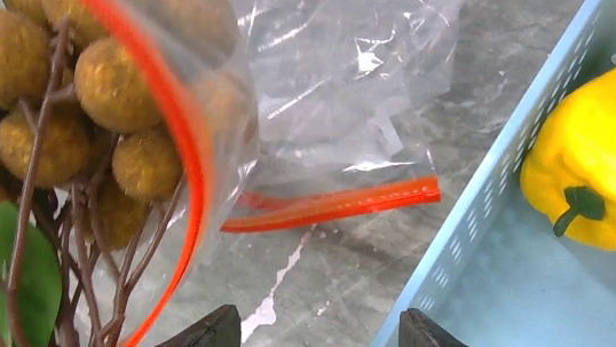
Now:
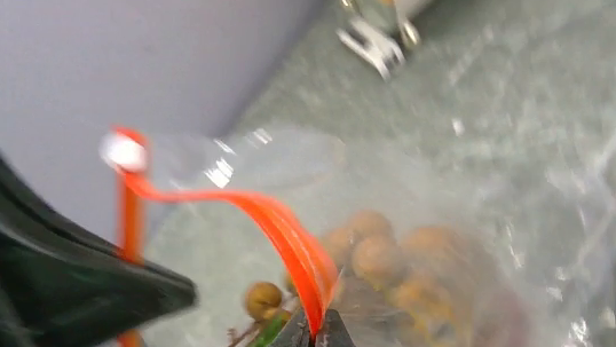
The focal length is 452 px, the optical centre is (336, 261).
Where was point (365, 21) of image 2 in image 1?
out of view
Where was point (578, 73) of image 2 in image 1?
out of view
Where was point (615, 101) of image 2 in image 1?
out of view
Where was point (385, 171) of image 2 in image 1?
out of view
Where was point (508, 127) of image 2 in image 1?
out of view
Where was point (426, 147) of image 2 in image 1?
out of view
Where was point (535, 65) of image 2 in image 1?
out of view
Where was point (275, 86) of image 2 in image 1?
out of view
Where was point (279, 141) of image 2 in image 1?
out of view
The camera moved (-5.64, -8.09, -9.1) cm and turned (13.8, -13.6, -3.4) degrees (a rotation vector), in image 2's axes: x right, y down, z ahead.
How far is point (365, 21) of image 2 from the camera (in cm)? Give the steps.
In image 1: out of view, so can't triangulate
Estimated depth: about 57.8 cm
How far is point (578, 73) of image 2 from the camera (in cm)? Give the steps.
In image 1: out of view, so can't triangulate
Estimated depth: about 44.3 cm
